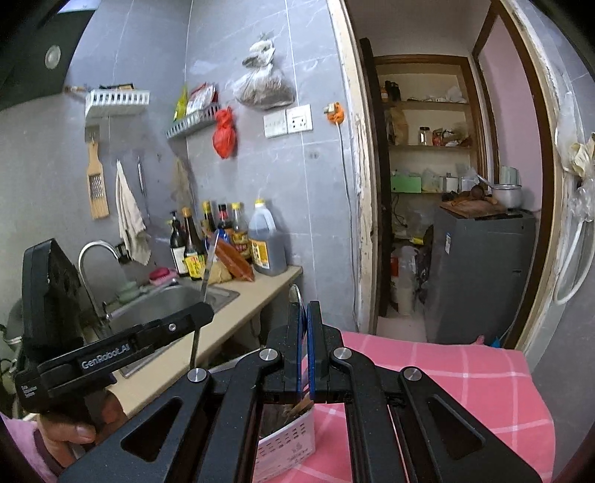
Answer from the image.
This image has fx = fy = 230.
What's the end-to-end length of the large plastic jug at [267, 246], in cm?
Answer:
25.9 centimetres
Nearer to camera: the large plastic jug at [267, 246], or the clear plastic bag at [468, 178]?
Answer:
the large plastic jug
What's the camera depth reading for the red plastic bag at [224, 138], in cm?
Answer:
70.6 centimetres
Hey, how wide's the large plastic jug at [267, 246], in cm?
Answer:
10.9 centimetres
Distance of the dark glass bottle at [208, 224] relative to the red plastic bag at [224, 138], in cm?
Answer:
33.5 centimetres
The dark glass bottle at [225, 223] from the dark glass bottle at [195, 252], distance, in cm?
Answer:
17.1 centimetres
